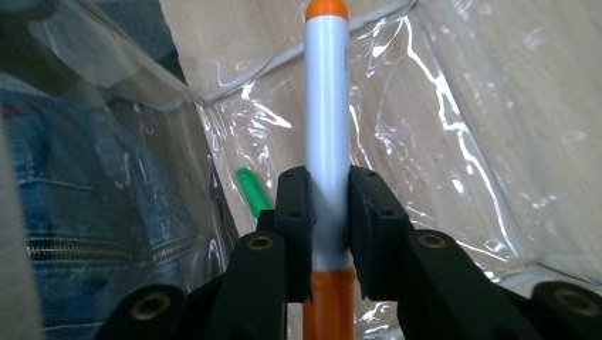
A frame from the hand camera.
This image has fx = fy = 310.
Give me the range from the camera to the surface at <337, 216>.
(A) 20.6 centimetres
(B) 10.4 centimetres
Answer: B
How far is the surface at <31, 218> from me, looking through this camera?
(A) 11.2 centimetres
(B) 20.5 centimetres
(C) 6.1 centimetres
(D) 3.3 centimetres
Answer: B
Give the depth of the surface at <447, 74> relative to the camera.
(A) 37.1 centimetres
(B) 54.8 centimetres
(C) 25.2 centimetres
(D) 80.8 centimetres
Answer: C
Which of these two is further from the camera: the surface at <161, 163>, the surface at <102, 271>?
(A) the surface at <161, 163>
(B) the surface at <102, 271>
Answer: A
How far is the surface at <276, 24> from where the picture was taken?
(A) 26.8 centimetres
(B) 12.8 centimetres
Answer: A
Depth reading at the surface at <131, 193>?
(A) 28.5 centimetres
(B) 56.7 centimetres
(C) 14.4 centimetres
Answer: A
